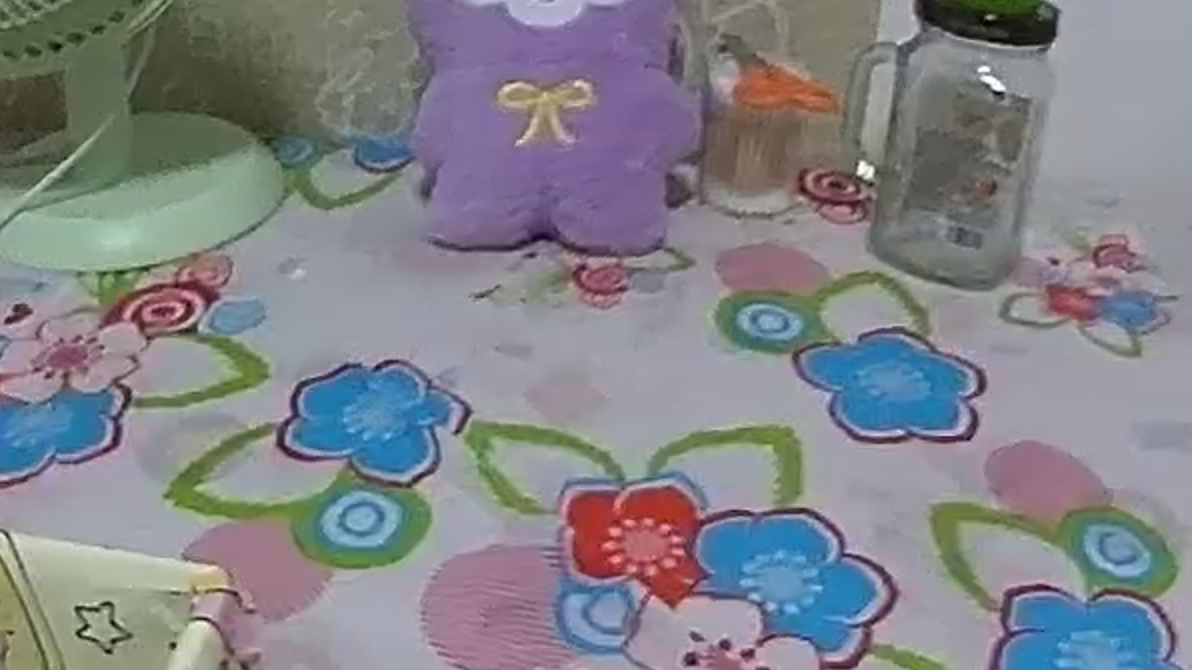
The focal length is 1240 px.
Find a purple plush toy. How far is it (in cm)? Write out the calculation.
Position in the image: (559, 121)
Endpoints: (421, 46), (671, 42)
Apparent size = √((671 − 421)² + (46 − 42)²) = 250 px
Physical size ≈ 12.5 cm
Depth = focal length × physical size ÷ apparent size = 1240 × 12.5 ÷ 250 = 62.0 cm
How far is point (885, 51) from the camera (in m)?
0.667
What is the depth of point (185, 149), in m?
0.670
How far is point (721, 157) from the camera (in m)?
0.635
